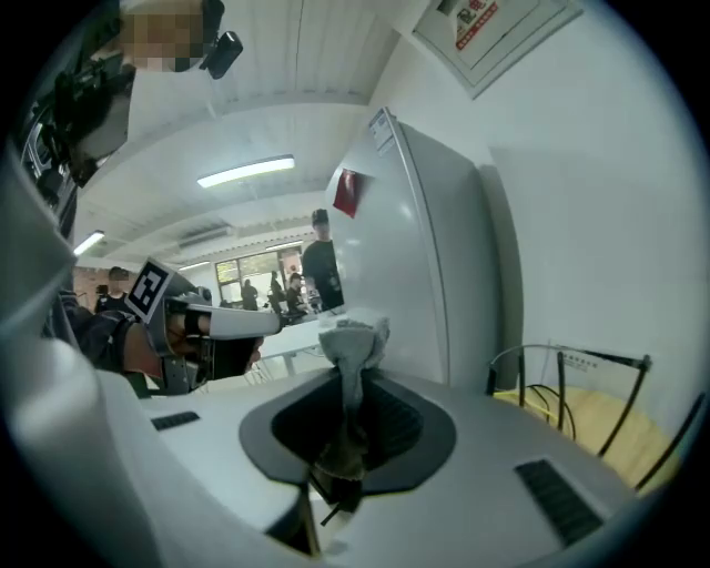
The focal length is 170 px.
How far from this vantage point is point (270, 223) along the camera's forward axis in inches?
144.48

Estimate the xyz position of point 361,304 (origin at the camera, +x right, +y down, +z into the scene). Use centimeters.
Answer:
(2.8, 8.9, 65.8)

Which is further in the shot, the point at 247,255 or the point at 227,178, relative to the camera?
the point at 247,255

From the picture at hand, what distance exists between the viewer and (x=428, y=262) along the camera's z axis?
34.5 centimetres

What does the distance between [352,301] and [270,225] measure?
12.645 feet

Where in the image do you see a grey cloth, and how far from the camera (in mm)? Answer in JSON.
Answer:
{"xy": [355, 337], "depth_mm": 103}

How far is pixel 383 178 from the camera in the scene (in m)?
0.399

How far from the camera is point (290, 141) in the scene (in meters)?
1.669

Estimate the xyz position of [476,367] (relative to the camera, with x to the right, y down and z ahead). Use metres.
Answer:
(0.443, 0.311, 0.485)

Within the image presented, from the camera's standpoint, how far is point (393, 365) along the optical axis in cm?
53.9

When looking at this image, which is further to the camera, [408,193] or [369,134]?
[369,134]

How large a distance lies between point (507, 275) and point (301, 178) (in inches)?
121.06

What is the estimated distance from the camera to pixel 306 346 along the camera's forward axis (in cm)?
87.4

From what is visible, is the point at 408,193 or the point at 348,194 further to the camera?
the point at 348,194

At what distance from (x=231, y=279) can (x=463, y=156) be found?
4.402 meters

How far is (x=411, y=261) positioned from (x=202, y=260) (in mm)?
4624

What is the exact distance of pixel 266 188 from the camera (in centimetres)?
247.2

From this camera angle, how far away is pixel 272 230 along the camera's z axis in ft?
12.117
